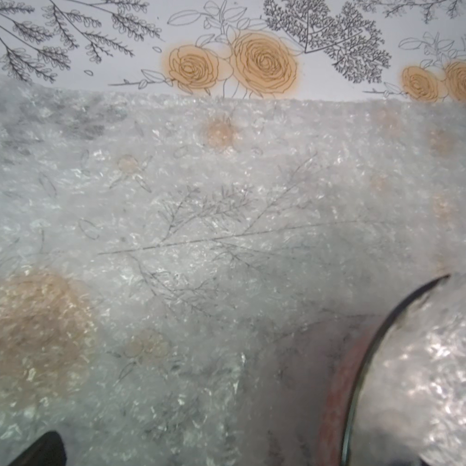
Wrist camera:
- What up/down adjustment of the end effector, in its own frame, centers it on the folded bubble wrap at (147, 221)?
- 43 mm up
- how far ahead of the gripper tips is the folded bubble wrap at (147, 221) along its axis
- 68 mm
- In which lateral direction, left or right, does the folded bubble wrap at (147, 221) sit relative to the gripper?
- Left
